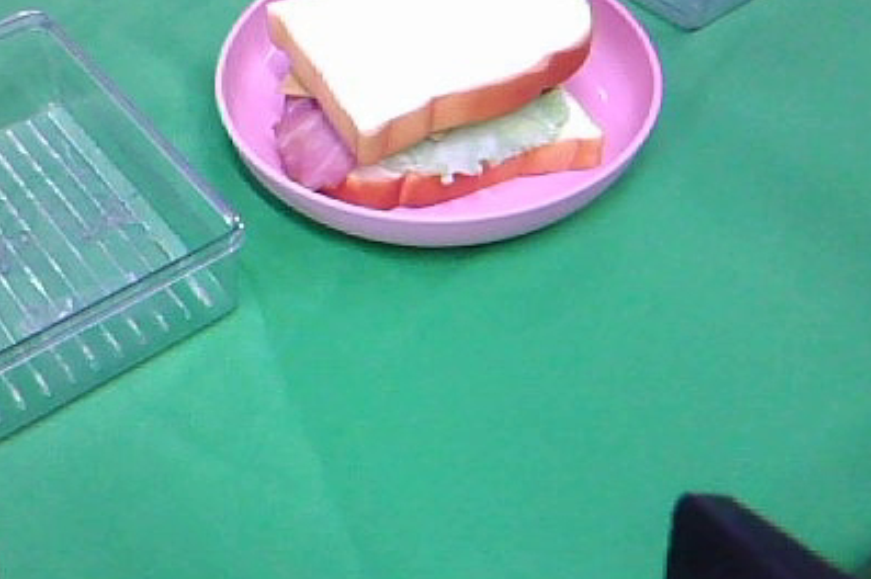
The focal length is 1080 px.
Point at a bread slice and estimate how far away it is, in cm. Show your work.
Pixel: (409, 53)
Edges: (306, 86), (588, 11)
Span in pixels = sqrt((588 - 306)**2 + (86 - 11)**2) = 292 px
Actual span ~ 13.3 cm
Depth = focal length * actual span / span in pixels = 1080 * 13.3 / 292 = 49.2 cm
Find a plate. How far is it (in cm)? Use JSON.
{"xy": [619, 77], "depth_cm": 52.2}
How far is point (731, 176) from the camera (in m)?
0.504
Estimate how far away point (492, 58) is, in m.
0.476
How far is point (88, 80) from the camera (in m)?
0.502
